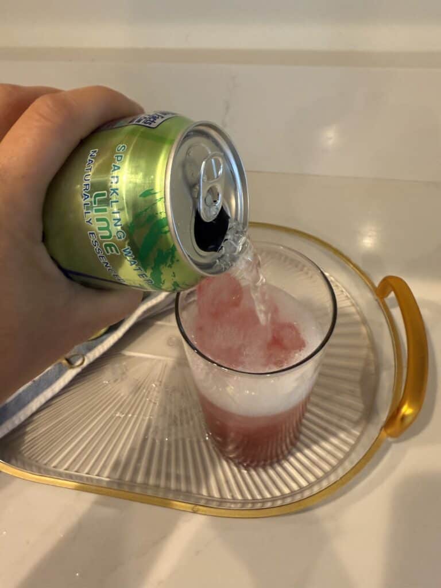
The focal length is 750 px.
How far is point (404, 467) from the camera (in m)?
0.37
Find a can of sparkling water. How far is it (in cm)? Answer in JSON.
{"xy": [146, 204], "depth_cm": 27.9}
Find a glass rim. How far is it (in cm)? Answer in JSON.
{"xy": [280, 369], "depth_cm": 34.0}
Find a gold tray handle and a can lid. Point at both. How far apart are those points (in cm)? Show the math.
Gold tray handle: at (414, 356), depth ≈ 35.8 cm
Can lid: at (205, 194), depth ≈ 29.8 cm
Offset in the image plane ≈ 12.1 cm
Depth offset = 35.8 - 29.8 = 6.0 cm
Total distance = sqrt(offset in the image plane^2 + depth offset^2) = sqrt(12.1^2 + 6.0^2) = 13.5 cm
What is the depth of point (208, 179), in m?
0.30
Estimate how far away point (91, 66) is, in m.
0.48
